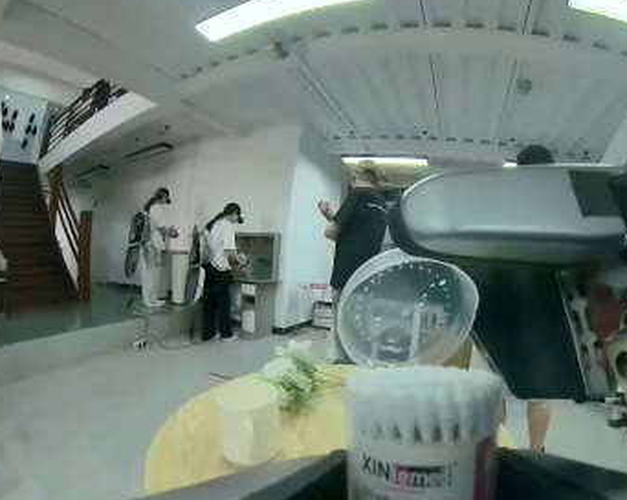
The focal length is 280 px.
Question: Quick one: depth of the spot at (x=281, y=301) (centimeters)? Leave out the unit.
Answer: 365.4

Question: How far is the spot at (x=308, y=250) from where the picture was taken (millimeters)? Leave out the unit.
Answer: 4019

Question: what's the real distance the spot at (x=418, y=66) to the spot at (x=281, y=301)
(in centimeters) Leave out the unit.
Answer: 301.5

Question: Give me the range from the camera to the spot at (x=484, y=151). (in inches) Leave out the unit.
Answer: 133.4

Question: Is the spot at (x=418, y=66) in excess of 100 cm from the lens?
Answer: yep

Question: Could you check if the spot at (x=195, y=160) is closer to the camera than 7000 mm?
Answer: yep

